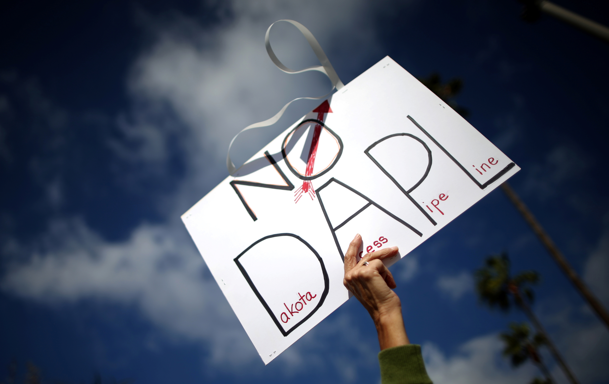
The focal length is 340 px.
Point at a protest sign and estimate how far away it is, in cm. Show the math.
Pixel: (338, 197)
Edges: (221, 285), (457, 114)
Apparent size = √((457 − 221)² + (285 − 114)²) = 291 px
Real size ≈ 47.0 cm
Distance from the camera = focal length × real size ÷ apparent size = 340 × 47.0 ÷ 291 = 54.9 cm
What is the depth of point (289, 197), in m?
0.574
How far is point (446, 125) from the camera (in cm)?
52.7
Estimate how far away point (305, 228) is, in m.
0.543
